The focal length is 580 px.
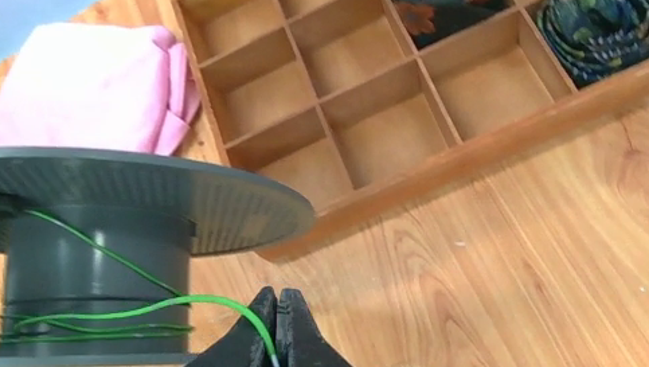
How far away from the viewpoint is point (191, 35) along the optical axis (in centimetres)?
53.0

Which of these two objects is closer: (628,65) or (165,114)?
(628,65)

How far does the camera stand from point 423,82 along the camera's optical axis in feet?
1.507

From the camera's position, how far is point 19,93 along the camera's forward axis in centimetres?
58.1

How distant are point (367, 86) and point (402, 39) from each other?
49 millimetres

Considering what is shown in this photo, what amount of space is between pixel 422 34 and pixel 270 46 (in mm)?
135

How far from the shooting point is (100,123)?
540 millimetres

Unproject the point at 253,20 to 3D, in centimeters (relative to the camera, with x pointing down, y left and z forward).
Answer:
(-15.5, 6.9, 56.5)

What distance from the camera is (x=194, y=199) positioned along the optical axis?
226 millimetres

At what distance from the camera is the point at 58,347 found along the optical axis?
0.703ft

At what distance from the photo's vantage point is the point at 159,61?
0.530m

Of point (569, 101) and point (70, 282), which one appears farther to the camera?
point (569, 101)

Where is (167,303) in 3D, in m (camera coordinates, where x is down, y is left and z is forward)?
(0.050, 0.065, 0.234)

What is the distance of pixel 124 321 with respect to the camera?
222mm

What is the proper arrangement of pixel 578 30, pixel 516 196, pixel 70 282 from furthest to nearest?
pixel 516 196 > pixel 578 30 > pixel 70 282

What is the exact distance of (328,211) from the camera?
0.427m

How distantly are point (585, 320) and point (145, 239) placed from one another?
31.2 centimetres

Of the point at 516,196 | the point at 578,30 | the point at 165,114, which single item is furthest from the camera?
the point at 165,114

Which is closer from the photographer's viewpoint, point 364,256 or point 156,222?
point 156,222

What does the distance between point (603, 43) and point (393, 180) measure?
16.9 centimetres

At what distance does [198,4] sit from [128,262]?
0.385m

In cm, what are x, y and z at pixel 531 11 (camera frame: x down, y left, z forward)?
(-12.9, -15.6, 45.1)

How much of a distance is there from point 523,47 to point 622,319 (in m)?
0.222
